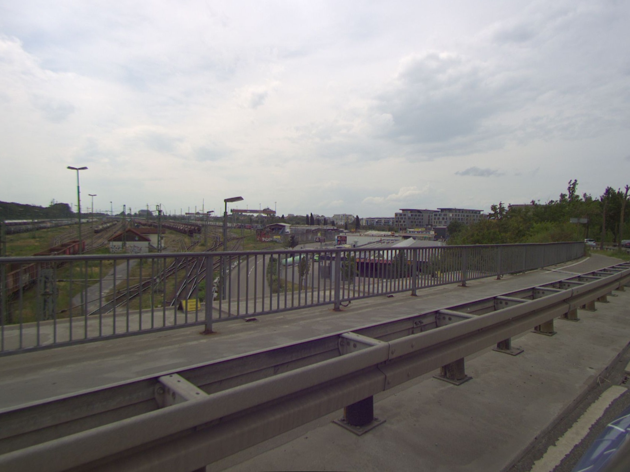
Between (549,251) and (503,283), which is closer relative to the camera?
(503,283)

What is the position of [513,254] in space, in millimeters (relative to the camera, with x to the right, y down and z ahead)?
(6100, 543, 12158)

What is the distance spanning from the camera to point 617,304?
308 inches

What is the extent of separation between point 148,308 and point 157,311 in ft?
5.13

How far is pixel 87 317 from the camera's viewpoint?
37.6m

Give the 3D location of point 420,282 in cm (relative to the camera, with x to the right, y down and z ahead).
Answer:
(267, 113, 999)

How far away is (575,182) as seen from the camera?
61111 millimetres

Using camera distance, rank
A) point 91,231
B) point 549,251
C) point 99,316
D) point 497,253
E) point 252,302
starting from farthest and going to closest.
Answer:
point 91,231
point 252,302
point 99,316
point 549,251
point 497,253

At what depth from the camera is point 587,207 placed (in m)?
49.5

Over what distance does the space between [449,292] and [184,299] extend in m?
42.9

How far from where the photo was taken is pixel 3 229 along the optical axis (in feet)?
96.5

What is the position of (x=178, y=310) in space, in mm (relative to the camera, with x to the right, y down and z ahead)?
(-14540, 7653, 41399)

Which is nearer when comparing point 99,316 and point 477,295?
point 477,295

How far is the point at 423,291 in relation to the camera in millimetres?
8519

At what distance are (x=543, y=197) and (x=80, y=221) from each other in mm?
77208

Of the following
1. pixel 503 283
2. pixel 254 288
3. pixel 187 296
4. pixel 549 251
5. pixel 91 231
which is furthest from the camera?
pixel 91 231

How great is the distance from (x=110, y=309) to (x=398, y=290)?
4058 centimetres

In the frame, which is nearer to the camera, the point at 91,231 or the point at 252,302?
the point at 252,302

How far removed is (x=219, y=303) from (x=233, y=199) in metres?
29.1

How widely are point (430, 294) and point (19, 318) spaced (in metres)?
38.5

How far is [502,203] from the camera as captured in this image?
6107cm

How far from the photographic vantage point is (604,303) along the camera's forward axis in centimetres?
783

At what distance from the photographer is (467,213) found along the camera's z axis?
92.1 feet
